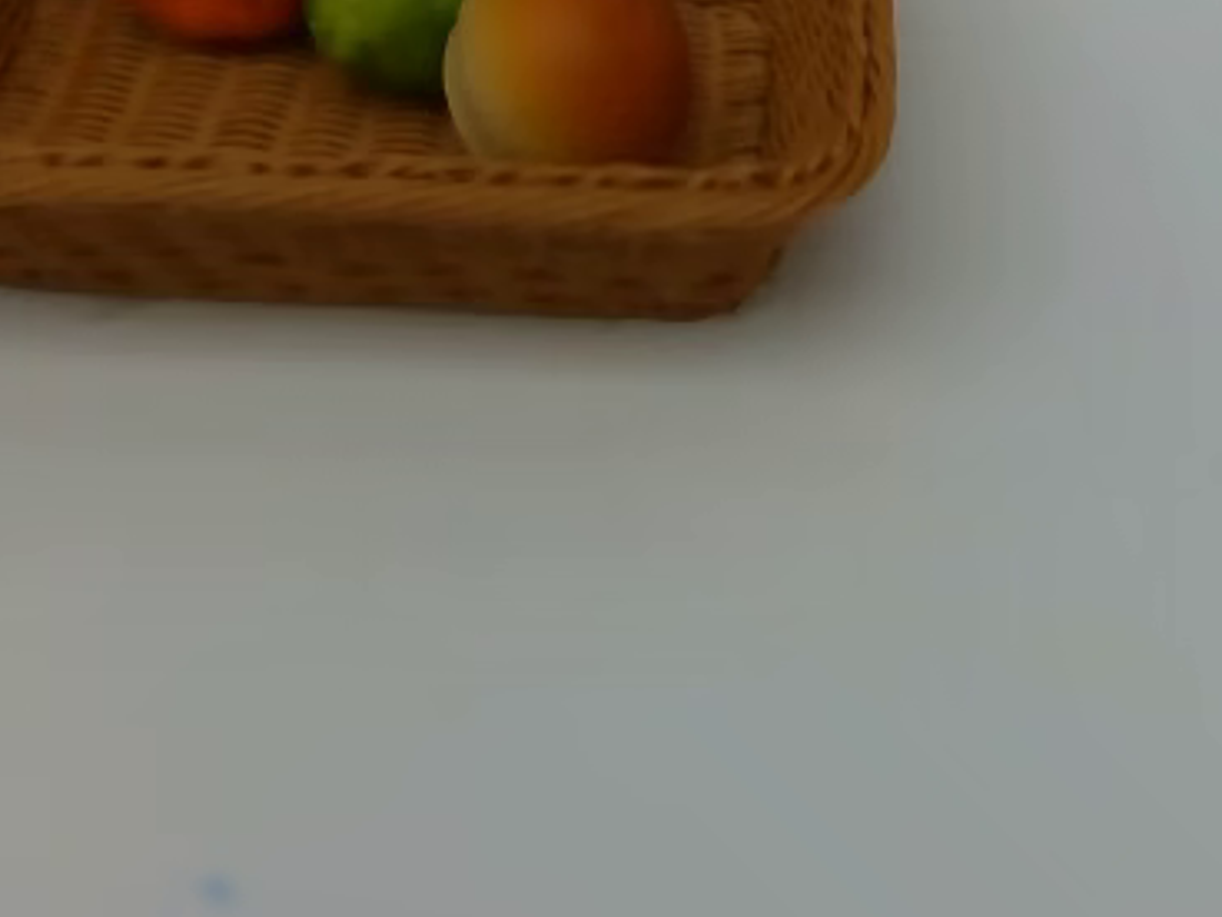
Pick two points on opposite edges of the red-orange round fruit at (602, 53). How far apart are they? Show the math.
Real size: about 6.7 cm
Endpoints: (446, 53), (689, 53)
Size in the image = 689 - 446 = 243 px
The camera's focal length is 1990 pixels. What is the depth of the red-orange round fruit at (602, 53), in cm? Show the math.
Distance = focal length * real size / size in the image = 1990 * 6.7 / 243 = 54.9 cm
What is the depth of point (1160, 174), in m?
0.603
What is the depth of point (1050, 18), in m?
0.659
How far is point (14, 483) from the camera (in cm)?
51.6
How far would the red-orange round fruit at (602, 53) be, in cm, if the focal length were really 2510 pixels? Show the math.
Distance = focal length * real size / size in the image = 2510 * 6.7 / 243 = 69.2 cm
